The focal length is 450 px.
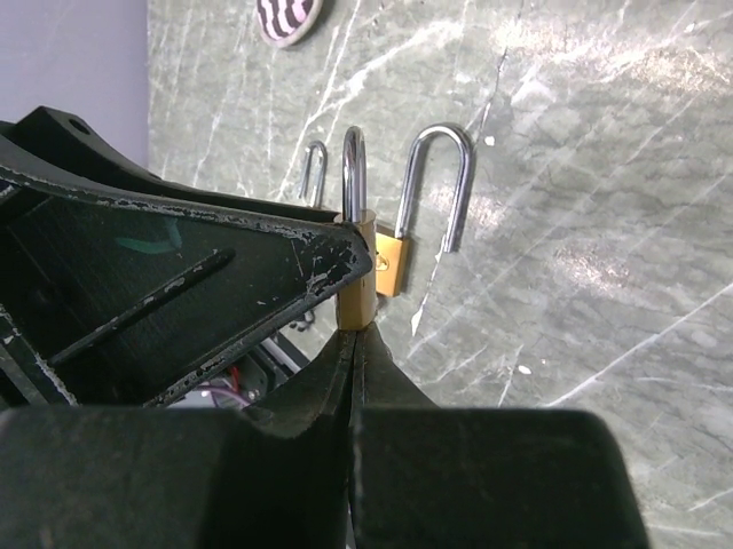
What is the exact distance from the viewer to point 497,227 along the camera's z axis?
0.28 m

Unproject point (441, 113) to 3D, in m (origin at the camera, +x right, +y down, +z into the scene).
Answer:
(0.043, -0.102, 0.289)

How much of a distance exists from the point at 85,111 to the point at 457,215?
55.5 cm

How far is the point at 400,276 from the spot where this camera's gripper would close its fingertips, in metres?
0.18

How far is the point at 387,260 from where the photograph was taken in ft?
1.07

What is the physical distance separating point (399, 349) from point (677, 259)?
20.3 cm

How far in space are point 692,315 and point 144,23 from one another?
2.232 ft

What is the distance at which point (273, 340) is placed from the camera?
495 mm

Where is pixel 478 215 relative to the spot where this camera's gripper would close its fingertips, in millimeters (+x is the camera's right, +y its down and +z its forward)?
(71, -54, 135)

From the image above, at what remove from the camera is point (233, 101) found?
458mm

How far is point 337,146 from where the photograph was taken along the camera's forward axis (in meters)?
0.36

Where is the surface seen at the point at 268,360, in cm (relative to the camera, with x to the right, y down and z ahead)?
(-11.8, 9.9, 50.1)

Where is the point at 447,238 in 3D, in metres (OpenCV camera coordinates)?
(0.048, -0.022, 0.299)

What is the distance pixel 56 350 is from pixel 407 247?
0.24m

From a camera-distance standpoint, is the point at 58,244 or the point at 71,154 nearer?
the point at 58,244

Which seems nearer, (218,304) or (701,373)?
(218,304)

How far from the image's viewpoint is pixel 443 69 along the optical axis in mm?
282

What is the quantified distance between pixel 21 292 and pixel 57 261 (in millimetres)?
11

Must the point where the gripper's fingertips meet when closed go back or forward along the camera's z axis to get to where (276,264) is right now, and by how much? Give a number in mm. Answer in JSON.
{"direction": "back", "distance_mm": 31}

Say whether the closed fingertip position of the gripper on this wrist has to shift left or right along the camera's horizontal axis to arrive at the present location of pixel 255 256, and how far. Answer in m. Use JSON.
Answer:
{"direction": "left", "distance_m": 0.026}

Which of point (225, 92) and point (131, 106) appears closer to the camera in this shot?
point (225, 92)

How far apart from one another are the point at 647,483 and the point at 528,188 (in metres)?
0.17

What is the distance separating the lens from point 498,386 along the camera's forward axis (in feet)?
0.98

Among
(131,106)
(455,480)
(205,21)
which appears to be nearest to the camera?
(455,480)

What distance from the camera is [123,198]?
0.355ft

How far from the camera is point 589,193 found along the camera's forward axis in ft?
0.77

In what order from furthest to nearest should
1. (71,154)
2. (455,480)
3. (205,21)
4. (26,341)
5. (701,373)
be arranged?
(205,21), (701,373), (71,154), (26,341), (455,480)
